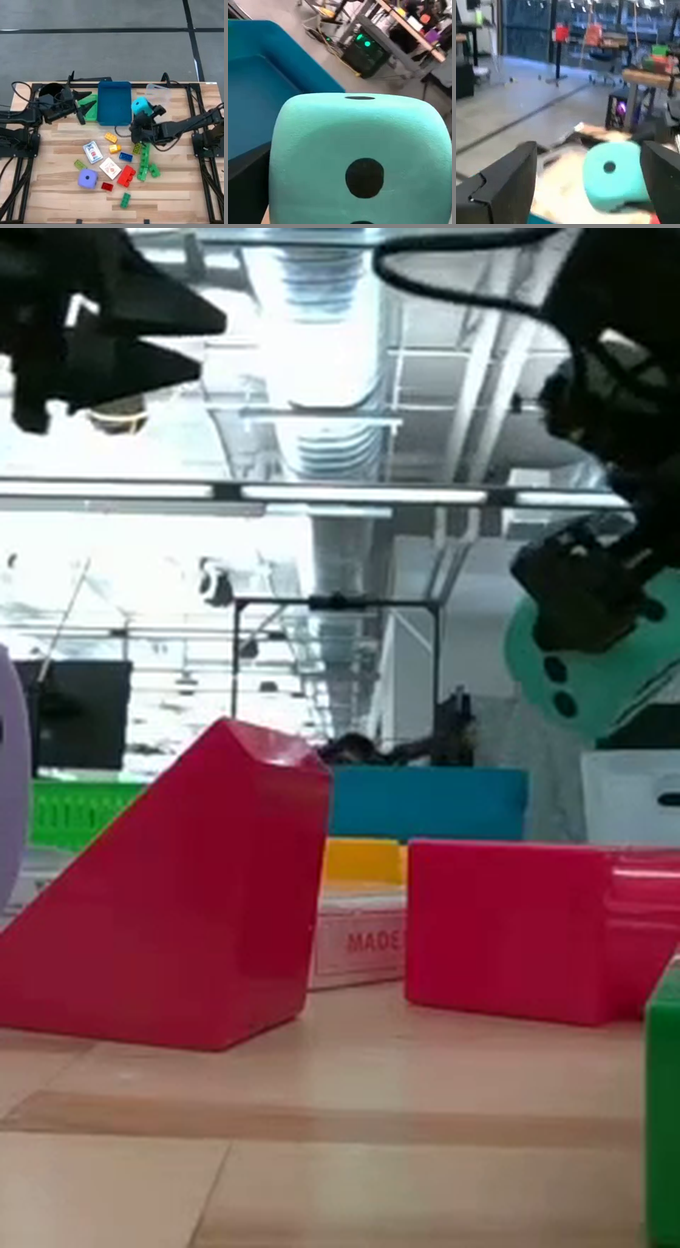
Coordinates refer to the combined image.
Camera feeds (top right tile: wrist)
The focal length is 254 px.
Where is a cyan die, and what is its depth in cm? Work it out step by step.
Position in the image: (615, 172)
Edge pixels: (607, 142), (619, 207)
Apparent span = √((619 - 607)² + (207 - 142)²) = 66 px
Actual span ≈ 8.4 cm
Depth = focal length · actual span / apparent span = 254 · 8.4 / 66 = 32.3 cm
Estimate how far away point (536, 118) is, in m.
3.142
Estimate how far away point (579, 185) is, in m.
0.566
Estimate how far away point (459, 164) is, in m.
2.103
